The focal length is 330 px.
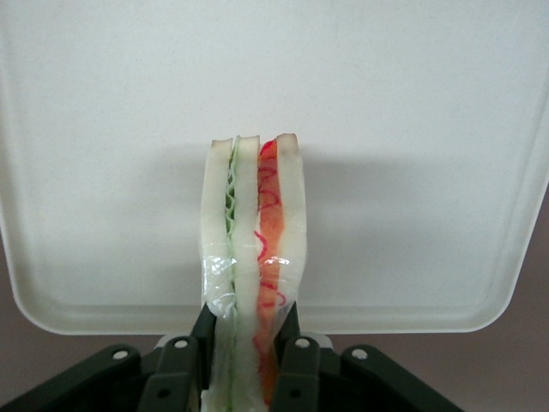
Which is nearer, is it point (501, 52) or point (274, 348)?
point (274, 348)

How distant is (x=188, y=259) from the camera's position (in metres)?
0.246

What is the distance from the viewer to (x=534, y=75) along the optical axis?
0.737 feet

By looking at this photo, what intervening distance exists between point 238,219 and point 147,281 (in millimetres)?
148

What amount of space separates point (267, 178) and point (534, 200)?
0.742 feet

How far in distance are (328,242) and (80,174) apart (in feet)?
0.588

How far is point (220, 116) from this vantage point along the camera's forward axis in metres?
0.216

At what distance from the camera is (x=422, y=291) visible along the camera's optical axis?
271 mm

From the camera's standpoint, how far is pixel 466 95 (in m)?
0.225

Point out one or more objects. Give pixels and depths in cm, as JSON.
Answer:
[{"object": "sandwich", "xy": [255, 258], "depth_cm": 13.3}]

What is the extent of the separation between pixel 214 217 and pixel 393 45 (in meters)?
0.165

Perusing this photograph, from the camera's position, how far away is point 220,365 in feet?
0.440

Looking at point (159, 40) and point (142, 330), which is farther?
point (142, 330)

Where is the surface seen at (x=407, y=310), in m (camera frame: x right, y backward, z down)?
(0.108, -0.275, 0.083)

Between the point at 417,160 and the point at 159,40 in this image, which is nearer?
the point at 159,40

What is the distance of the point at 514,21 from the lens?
213mm

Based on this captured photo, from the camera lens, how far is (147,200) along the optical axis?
0.230 m

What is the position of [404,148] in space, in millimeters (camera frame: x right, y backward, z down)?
(89, -232, -44)
